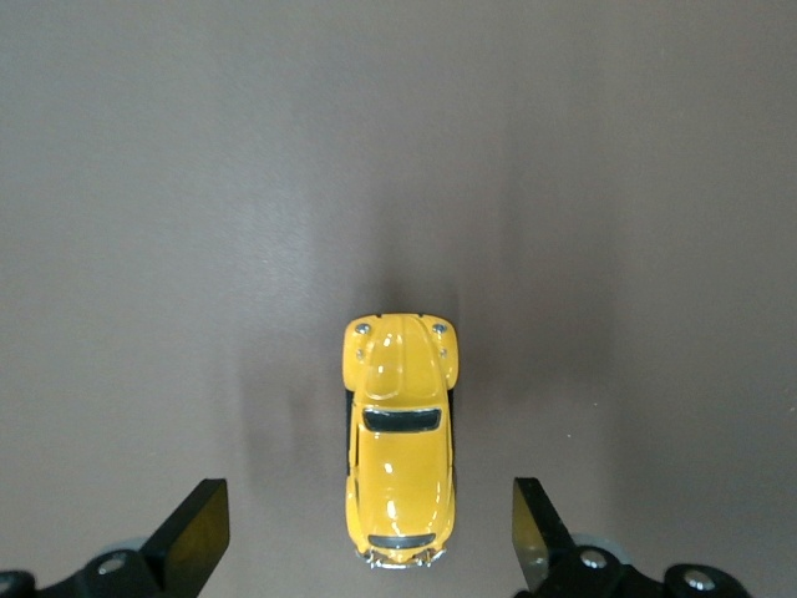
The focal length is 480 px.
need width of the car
4.2 cm
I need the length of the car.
10.3 cm
